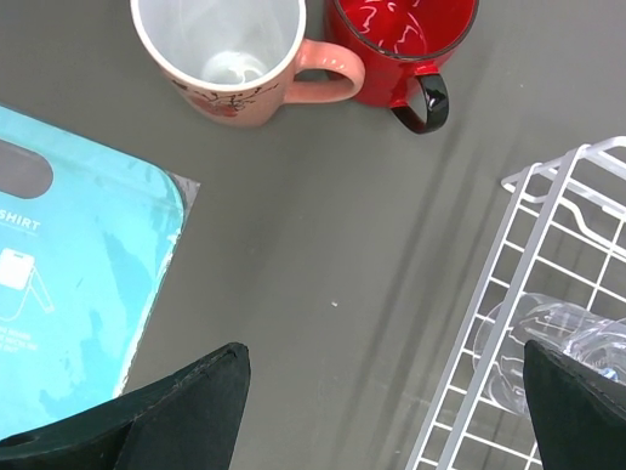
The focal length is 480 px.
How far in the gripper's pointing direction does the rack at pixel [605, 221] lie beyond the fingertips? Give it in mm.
205 mm
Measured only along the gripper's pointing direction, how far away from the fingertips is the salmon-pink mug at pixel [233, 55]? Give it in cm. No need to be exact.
25 cm
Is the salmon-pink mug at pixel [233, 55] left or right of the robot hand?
Left
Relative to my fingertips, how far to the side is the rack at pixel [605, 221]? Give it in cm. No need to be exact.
18 cm to the right
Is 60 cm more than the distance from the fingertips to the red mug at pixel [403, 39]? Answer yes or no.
Yes
